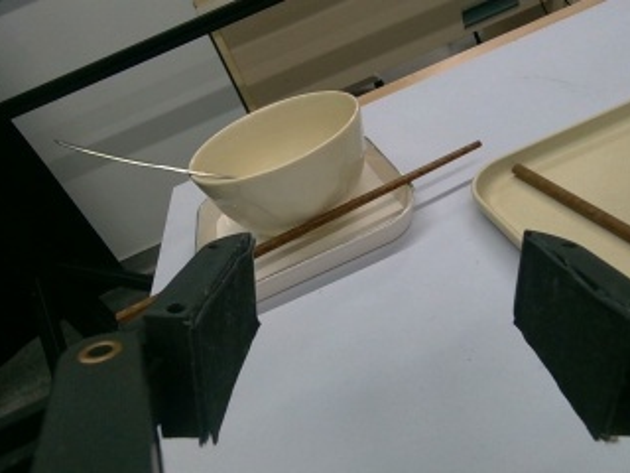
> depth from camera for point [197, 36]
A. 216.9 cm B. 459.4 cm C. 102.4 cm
C
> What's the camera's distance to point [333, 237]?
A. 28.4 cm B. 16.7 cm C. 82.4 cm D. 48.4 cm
A
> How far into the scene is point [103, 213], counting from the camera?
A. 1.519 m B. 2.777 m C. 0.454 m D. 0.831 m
A
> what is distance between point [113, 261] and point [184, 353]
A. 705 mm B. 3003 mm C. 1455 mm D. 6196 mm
C
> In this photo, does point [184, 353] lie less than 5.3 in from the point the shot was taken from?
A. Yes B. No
A
